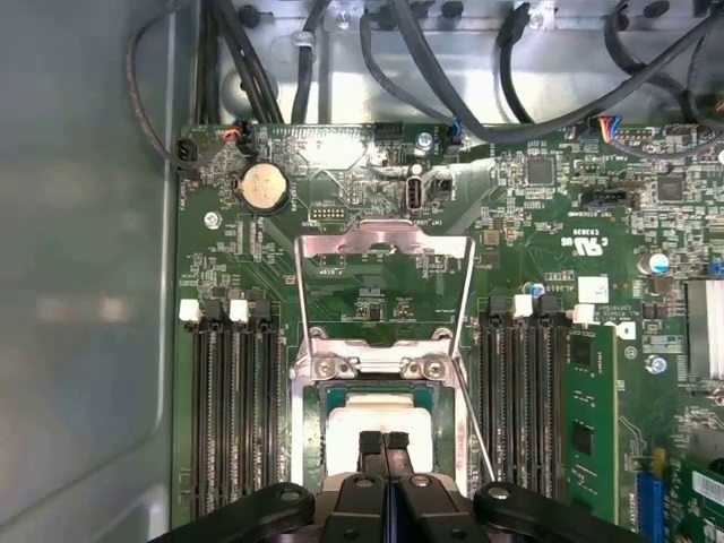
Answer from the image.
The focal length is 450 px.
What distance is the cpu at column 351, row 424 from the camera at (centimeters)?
About 18.3 centimeters
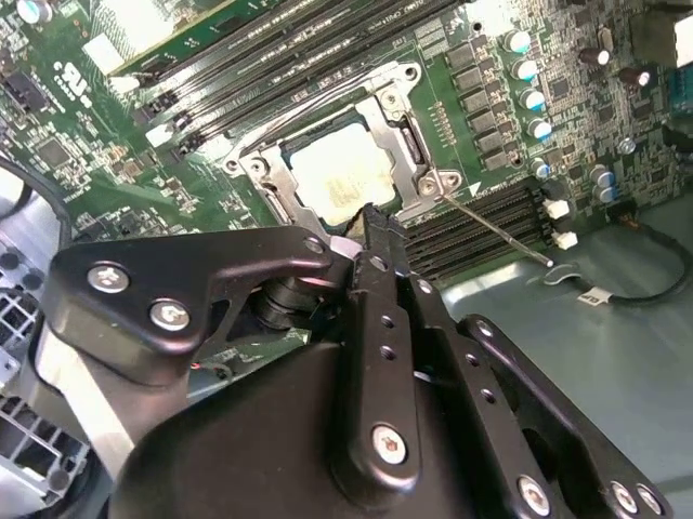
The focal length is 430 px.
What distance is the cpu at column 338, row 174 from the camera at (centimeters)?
About 20.4 centimeters
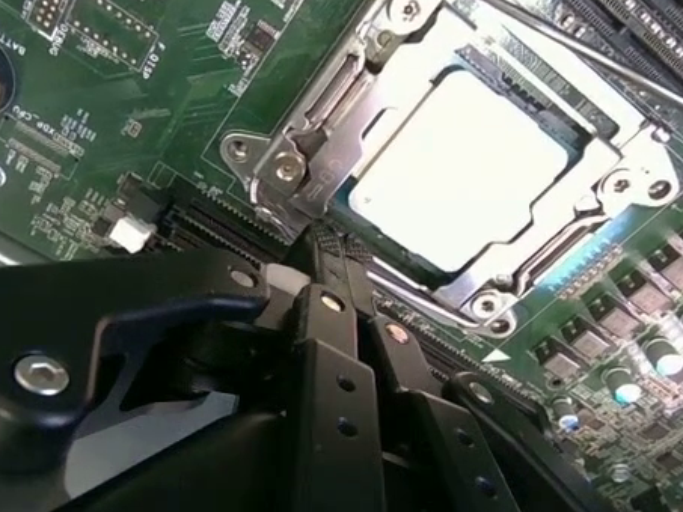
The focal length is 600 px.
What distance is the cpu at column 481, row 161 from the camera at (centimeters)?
About 15.0 centimeters
